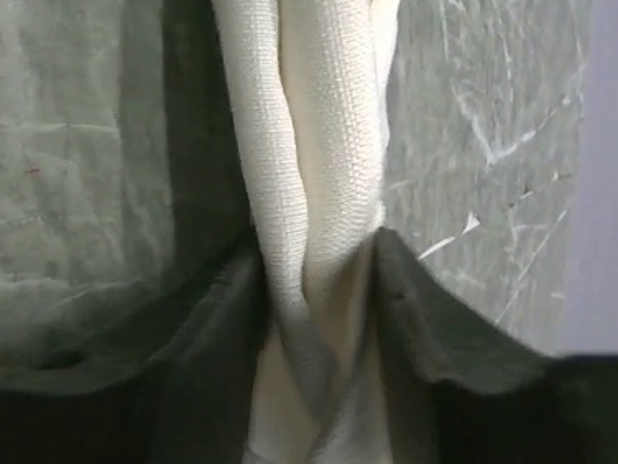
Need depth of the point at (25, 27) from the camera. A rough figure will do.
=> 11 centimeters
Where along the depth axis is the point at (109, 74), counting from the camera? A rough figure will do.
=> 13 centimeters
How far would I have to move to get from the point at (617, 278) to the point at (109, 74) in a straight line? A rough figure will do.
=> 56 centimeters
